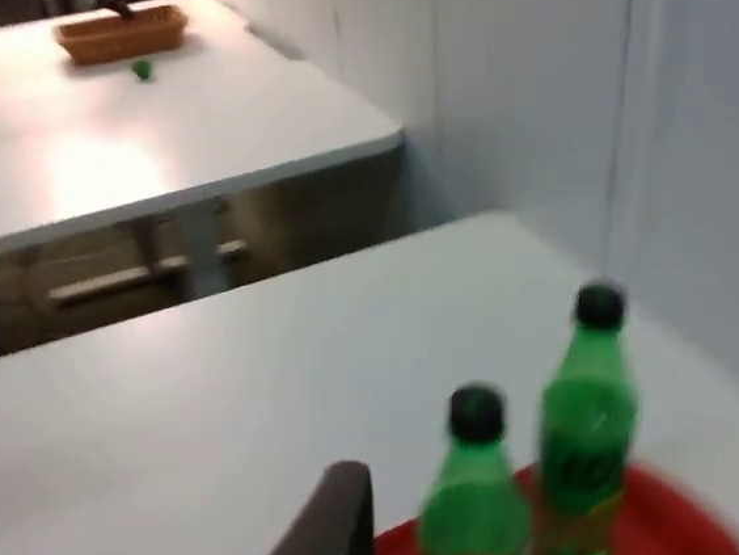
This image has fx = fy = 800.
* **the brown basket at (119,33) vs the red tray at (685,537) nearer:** red tray
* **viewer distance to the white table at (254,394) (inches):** 32
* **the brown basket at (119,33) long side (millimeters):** 265
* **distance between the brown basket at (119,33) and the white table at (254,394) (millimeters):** 1310
